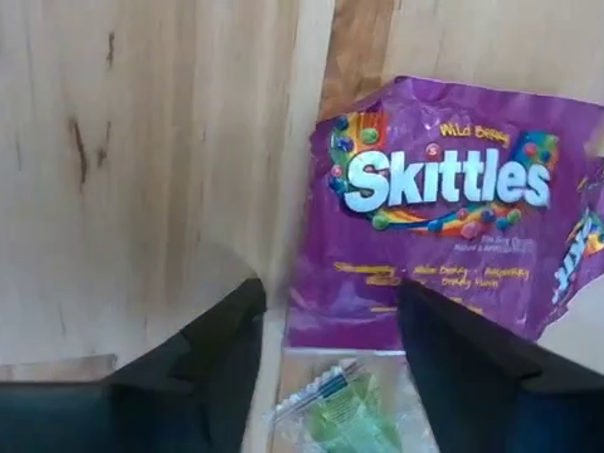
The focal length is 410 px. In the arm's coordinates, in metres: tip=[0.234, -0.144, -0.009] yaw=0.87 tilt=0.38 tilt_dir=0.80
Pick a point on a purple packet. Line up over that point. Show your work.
Purple packet: at (451, 169)
Going straight down, the gripper lands at: (335, 300)
Offset right in the image ≈ 0.025 m
Offset up in the image ≈ 0.035 m
Image right, in the arm's axes = (cos(yaw), sin(yaw)) = (cos(0.87), sin(0.87)) = (0.645, 0.764)
Image up, in the arm's axes = (-sin(yaw), cos(yaw)) = (-0.764, 0.645)
Move = offset right · image right + offset up · image up = 0.025 · (0.645, 0.764) + 0.035 · (-0.764, 0.645) = (-0.011, 0.042) m
New position = tip + move = (0.234, -0.144) + (-0.011, 0.042) = (0.223, -0.102) m
Length of the move = √((-0.011)² + 0.042²) = 0.043 m
Lined up before moving (within 0.02 m)? 0.043 ≥ 0.02, so no
